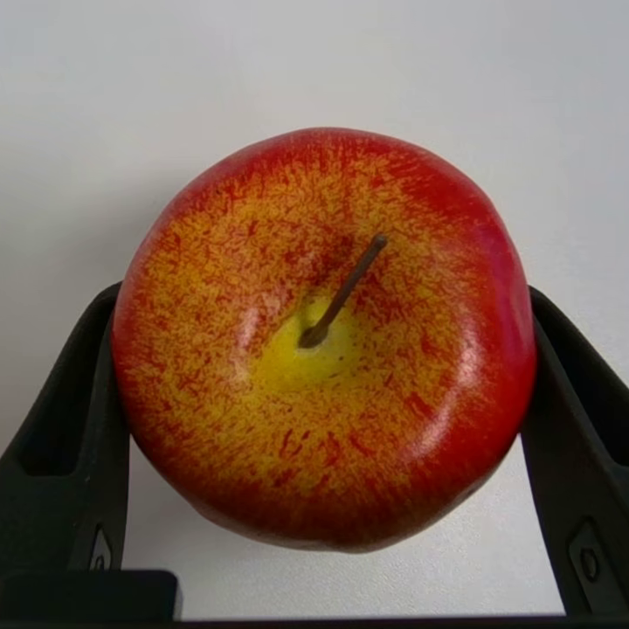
**Does the apple at pixel (328, 429) fit in 3 cm of space side to side?**
No.

**the depth at the apple at pixel (328, 429)? No need to be exact.**
Approximately 8 cm.

